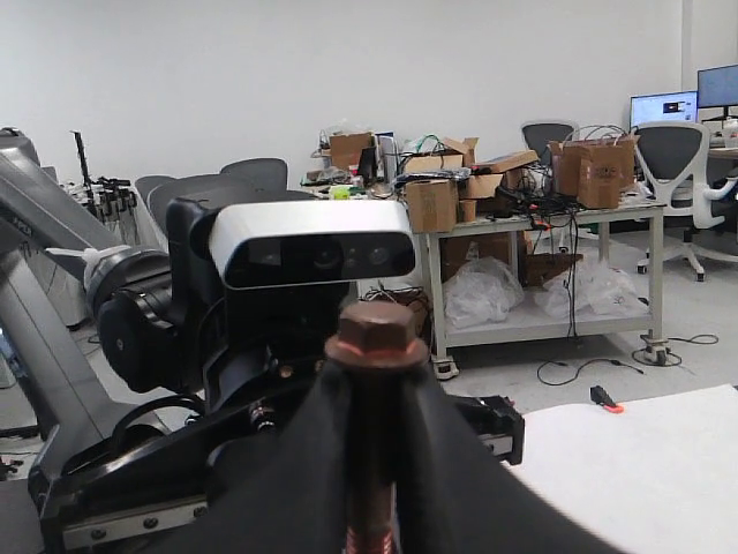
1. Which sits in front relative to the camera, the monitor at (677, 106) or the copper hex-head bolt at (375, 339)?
the copper hex-head bolt
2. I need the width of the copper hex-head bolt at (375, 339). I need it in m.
about 0.016 m
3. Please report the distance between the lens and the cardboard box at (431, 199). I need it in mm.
about 2085 mm
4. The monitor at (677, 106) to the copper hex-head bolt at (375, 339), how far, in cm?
about 421.6 cm
